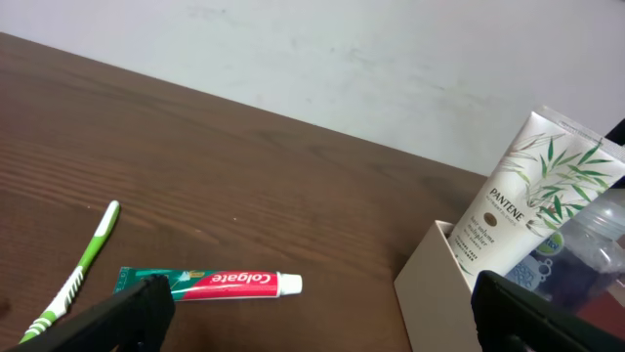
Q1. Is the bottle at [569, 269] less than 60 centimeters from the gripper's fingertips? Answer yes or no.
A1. yes

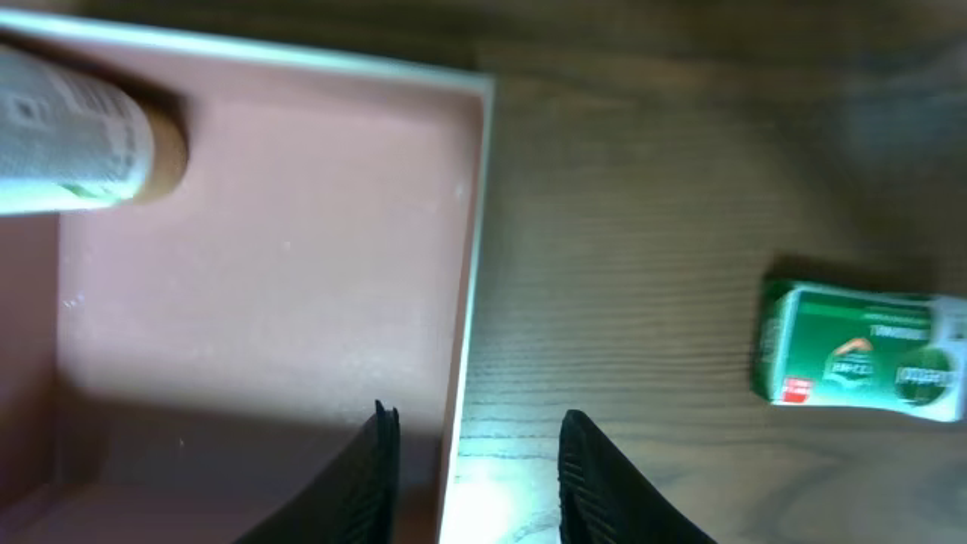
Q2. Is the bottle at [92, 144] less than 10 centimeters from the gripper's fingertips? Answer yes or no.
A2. no

